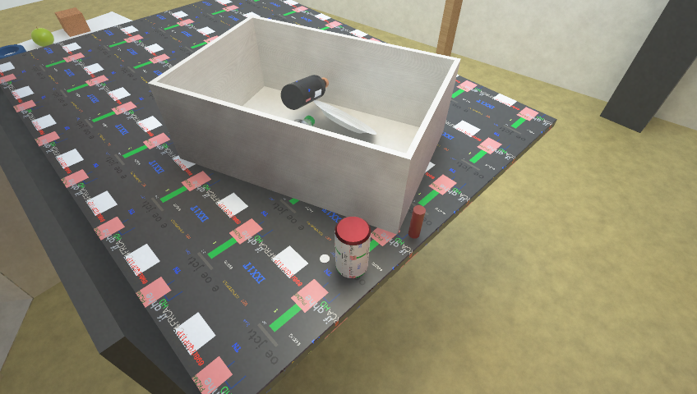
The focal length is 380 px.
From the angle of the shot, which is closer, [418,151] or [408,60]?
[418,151]

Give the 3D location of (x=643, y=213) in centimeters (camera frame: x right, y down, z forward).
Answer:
(151.0, 8.6, 192.7)

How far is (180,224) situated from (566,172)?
2.072m

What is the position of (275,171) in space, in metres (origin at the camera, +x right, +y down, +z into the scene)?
(-0.165, -0.057, 0.852)

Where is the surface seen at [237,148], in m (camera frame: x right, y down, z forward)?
(-0.253, -0.109, 0.853)

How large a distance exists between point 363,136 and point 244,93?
393 mm

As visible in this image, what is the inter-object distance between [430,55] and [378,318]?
3.428 feet

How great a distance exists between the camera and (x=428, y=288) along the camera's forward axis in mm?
1628

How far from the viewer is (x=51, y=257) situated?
35.5 centimetres

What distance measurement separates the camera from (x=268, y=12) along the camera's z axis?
162.0 centimetres

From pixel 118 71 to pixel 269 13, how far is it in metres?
0.660

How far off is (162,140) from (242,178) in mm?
294

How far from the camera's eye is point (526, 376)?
138.8 centimetres

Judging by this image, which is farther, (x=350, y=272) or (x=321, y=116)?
(x=321, y=116)

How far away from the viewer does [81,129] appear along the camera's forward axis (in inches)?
41.87

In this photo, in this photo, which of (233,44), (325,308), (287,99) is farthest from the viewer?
(233,44)

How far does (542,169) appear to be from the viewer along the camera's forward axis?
214.4 cm

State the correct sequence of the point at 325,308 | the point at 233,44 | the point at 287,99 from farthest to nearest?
1. the point at 233,44
2. the point at 287,99
3. the point at 325,308

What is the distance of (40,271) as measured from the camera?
1539mm

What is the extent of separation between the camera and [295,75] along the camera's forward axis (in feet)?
3.734

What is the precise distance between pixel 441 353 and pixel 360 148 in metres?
1.072

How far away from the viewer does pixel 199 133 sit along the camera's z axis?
2.860ft
